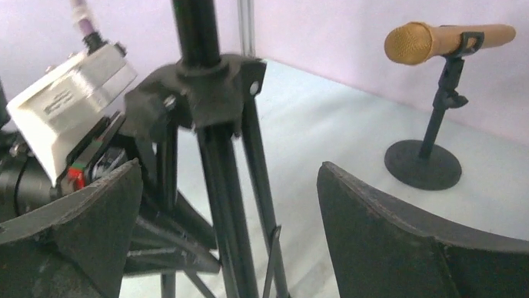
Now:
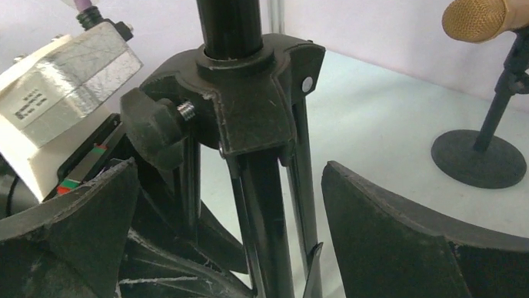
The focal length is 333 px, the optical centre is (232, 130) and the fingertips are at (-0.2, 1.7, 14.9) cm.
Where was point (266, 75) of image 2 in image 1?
[223, 79]
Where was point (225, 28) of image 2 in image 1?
[194, 47]
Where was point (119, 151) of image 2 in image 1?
[115, 140]
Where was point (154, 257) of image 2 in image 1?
[139, 231]
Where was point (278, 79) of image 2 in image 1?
[232, 82]
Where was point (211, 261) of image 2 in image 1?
[186, 234]
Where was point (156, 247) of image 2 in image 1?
[142, 220]
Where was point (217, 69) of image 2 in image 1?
[190, 76]
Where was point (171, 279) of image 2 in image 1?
[153, 252]
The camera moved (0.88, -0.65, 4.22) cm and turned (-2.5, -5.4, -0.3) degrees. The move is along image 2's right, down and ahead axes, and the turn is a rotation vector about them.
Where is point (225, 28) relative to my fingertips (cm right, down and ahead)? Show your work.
Match in image 1: (194, 47)
Lens distortion: small
Without the rotation = (194, 47) rotated by (2.5, 5.4, 0.3) degrees = (226, 32)
Disparity in y = 32 - 28 = 4 px, too small to triangulate
Depth ~ 13.5 cm
Right of the camera = (x - centre x) * depth / focal length = (225 - 232) * 13.5 / 333 = -0.3 cm
Down from the camera = (y - centre y) * depth / focal length = (28 - 130) * 13.5 / 333 = -4.1 cm
From the fingertips = (right, down, depth) - fingertips = (-0.3, -4.1, 13.5) - (-0.2, 1.7, 14.9) = (-0.1, -5.8, -1.4) cm
Between the fingers? no
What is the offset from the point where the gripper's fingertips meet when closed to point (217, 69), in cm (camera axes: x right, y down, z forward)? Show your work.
Match in image 1: (190, 76)
Lens distortion: too large to triangulate
Depth ~ 13.9 cm
Right of the camera = (x - centre x) * depth / focal length = (217 - 232) * 13.9 / 333 = -0.6 cm
Down from the camera = (y - centre y) * depth / focal length = (69 - 130) * 13.9 / 333 = -2.5 cm
From the fingertips = (right, down, depth) - fingertips = (-0.6, -2.5, 13.9) - (-0.2, 1.7, 14.9) = (-0.4, -4.2, -1.0) cm
Between the fingers? no
